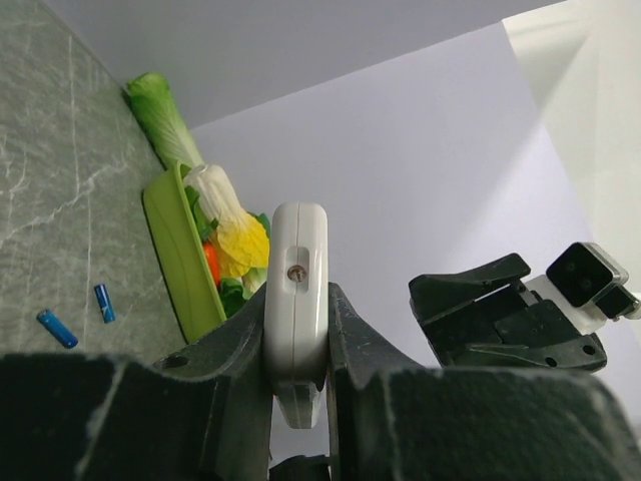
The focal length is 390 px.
From the viewpoint of this photo, pixel [49, 170] is four hundred twenty-nine millimetres away.
Weighing pixel [539, 326] against pixel [327, 176] for camera distance, the nearer is pixel [539, 326].
The camera is separated from pixel [569, 134] by nine hundred fifty-five millimetres.
In this image, the depth of pixel [584, 189] is roughly nine hundred thirty-one millimetres.
The camera is separated from pixel [143, 68] by seven hundred fifty millimetres.
The distance from the camera to pixel [349, 273] is eight hundred seventy-eight millimetres.
